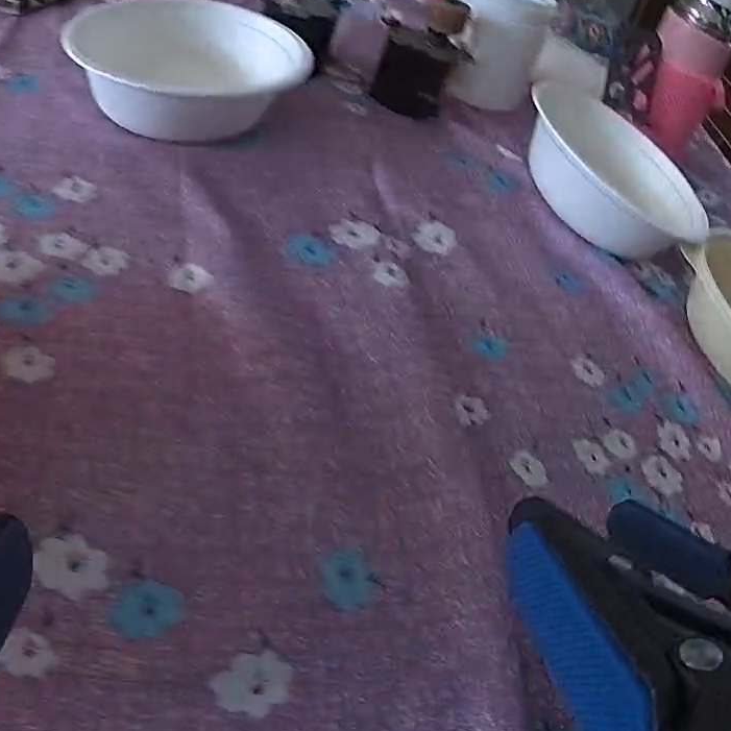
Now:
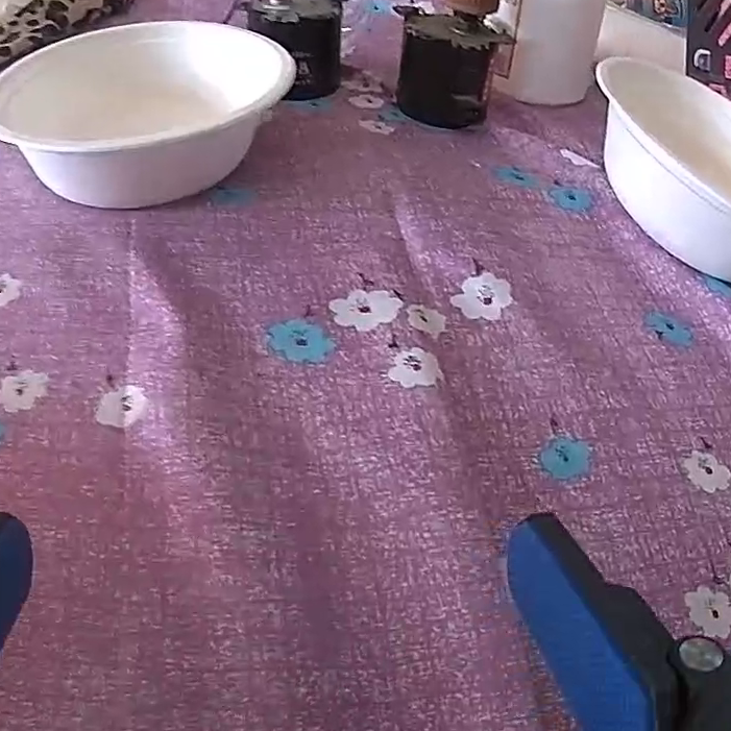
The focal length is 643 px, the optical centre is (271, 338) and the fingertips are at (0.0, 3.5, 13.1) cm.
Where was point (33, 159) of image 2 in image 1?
[101, 91]
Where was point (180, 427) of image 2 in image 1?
[235, 294]
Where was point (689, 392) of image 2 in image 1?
[577, 320]
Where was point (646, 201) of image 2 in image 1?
[557, 190]
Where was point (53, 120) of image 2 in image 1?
[121, 62]
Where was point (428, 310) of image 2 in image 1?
[397, 241]
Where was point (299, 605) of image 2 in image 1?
[325, 408]
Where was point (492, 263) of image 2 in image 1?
[442, 216]
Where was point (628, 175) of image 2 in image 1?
[546, 169]
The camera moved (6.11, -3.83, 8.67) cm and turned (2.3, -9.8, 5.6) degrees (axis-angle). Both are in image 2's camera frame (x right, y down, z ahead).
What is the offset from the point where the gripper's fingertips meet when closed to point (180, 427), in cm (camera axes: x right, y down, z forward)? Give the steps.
Match in image 1: (235, 294)
Lens distortion: small
With the camera's turn undone = (235, 294) rotated by (-2.3, 9.8, -5.6) degrees = (342, 318)
Parallax in x = 342 - 180 = 162 px
Pixels from centre = 342 - 271 = 71 px
Depth = (focal length · move right - pixels from centre · move ahead) / parallax = (643 · 6.11 - 71 · 8.67) / 162 = (3928.73 - 615.57) / 162 = 3313.16 / 162 = 20.5 cm
Right of the camera = (x - centre x) · depth / focal length = (180 - 271) · 20.5 / 643 = -2.9 cm
Down from the camera = (y - centre y) · depth / focal length = (427 - 338) · 20.5 / 643 = 2.8 cm
From the fingertips = (right, down, depth) - fingertips = (-2.9, 2.8, 20.5) - (0.0, 3.5, 13.1) = (-2.9, -0.7, 7.4) cm
Would closing now pinch that exact spot? no
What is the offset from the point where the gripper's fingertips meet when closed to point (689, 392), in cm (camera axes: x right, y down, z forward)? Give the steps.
Match in image 1: (577, 320)
Lens distortion: too large to triangulate
Estimated depth ≈ 21.6 cm
Right of the camera ≈ 16.7 cm
Down from the camera ≈ 2.2 cm
From the fingertips = (right, down, depth) - fingertips = (16.7, 2.2, 21.6) - (0.0, 3.5, 13.1) = (16.7, -1.3, 8.5) cm
Would closing now pinch that exact spot? no
